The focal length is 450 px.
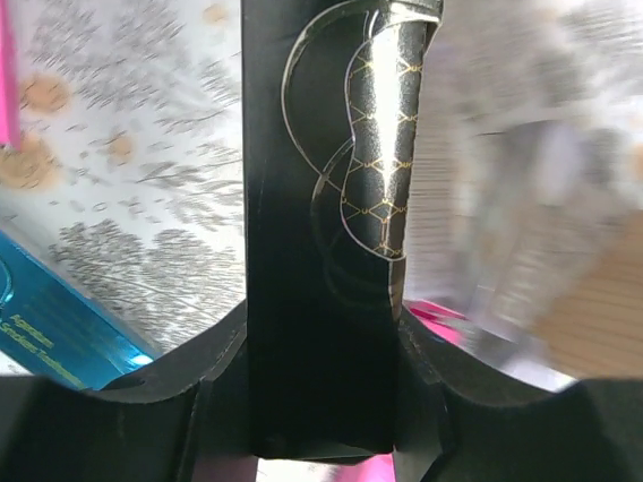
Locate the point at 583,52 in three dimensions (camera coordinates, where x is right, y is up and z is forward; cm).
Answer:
(23.8, 17.1, 39.7)

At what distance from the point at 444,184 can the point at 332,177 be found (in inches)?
8.79

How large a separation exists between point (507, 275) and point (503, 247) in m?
0.022

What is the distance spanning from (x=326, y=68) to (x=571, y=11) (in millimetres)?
407

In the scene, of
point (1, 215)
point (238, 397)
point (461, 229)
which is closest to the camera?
point (238, 397)

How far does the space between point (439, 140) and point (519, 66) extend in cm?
13.7

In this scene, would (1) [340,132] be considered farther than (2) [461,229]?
No

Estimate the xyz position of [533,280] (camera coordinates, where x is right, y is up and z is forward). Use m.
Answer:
(0.190, -0.035, 0.391)

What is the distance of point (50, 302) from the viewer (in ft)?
0.816

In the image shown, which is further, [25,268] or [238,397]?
[25,268]

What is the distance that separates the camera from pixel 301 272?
0.334 ft

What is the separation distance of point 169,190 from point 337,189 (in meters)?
0.200

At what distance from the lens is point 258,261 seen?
3.97 inches

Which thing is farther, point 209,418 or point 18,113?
point 18,113

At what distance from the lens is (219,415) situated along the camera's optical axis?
75 mm

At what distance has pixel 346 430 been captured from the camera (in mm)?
110

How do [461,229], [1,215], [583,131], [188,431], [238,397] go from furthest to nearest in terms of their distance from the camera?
[583,131]
[461,229]
[1,215]
[238,397]
[188,431]

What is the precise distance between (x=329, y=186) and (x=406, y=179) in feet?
0.057

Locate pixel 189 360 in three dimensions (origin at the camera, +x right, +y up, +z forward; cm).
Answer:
(-2.6, -2.3, 8.7)

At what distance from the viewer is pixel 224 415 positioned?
0.079 metres

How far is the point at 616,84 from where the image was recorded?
16.40 inches

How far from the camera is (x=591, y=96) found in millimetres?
405

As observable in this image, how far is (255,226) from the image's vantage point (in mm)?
99
